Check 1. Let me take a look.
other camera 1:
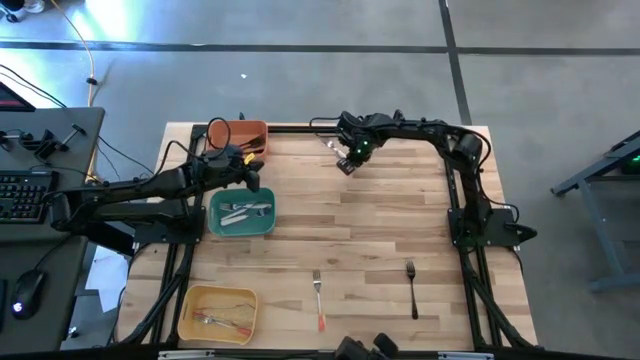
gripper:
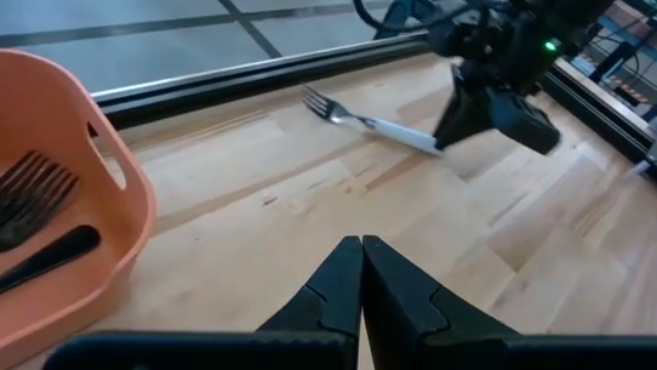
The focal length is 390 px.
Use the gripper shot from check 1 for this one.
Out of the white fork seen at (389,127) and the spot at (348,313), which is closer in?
the spot at (348,313)

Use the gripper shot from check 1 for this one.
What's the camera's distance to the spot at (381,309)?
0.079 meters

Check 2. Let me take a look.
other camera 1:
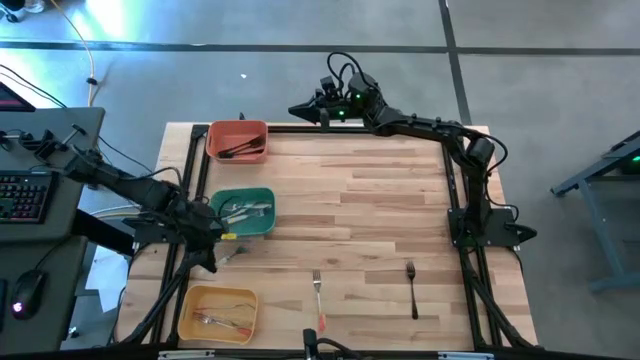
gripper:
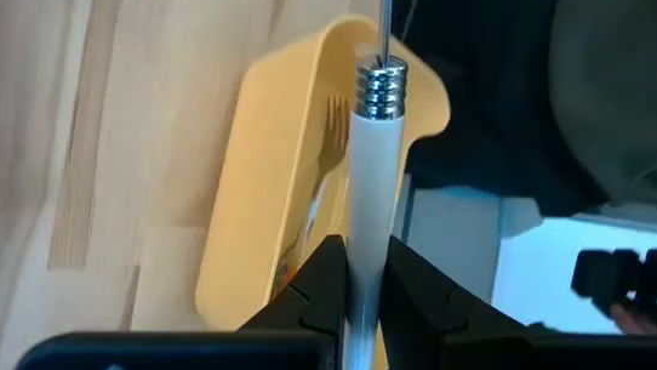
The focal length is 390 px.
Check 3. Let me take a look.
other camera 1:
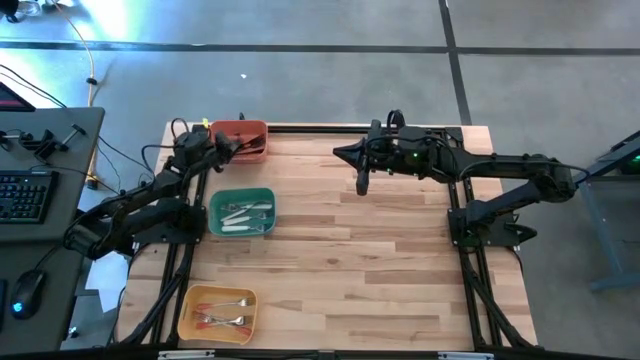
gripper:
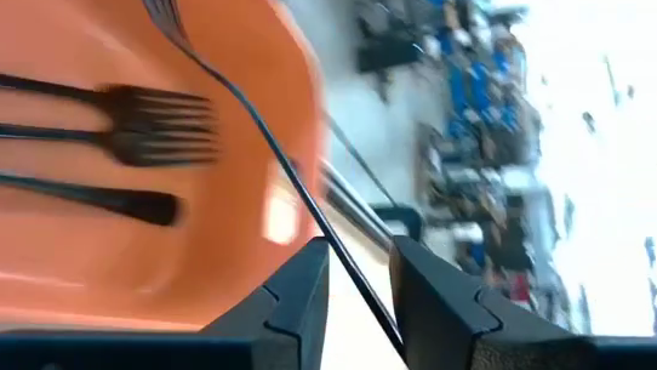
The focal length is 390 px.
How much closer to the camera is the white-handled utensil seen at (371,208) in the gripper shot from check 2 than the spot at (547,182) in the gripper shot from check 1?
0.378 meters

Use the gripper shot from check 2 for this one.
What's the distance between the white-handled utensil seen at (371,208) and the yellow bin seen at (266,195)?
0.121 meters

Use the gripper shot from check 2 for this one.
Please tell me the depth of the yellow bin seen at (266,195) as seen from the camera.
0.195 meters

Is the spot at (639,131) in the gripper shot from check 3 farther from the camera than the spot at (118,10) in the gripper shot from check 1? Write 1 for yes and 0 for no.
1

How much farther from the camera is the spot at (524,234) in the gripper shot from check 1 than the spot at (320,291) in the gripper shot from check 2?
0.313 meters

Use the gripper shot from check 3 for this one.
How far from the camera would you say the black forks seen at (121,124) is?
0.185 meters

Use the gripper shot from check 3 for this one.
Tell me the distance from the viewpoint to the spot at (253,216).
0.208 meters

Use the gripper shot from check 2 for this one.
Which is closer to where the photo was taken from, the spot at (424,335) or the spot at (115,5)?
the spot at (424,335)

